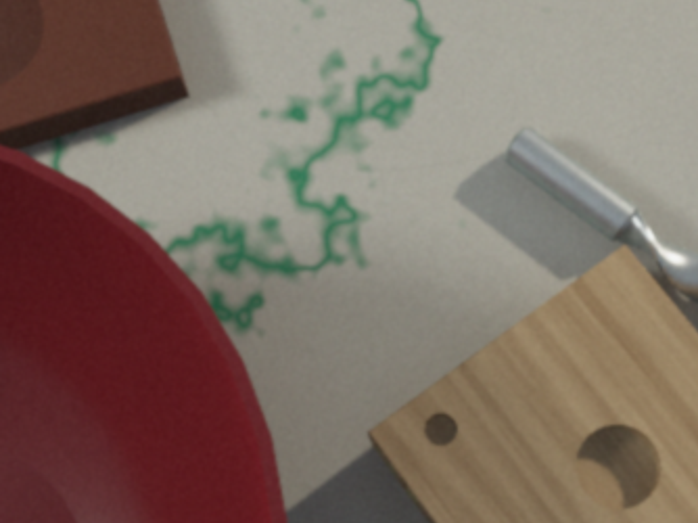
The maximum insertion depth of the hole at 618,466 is 6 millimeters.
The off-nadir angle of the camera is 19 degrees.
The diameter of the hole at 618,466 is 21 millimeters.
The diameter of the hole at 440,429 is 8 millimeters.
